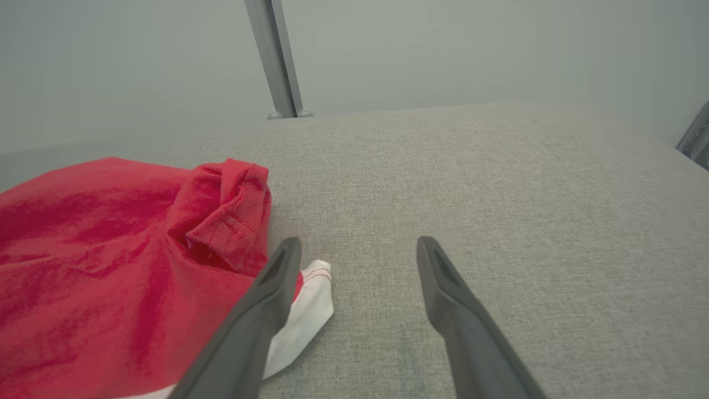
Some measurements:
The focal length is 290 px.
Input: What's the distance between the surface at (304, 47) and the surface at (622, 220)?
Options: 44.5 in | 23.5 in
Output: 23.5 in
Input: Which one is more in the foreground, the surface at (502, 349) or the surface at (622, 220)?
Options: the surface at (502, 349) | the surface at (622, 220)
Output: the surface at (502, 349)
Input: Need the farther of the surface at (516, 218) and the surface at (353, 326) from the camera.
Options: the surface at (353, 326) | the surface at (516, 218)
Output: the surface at (516, 218)
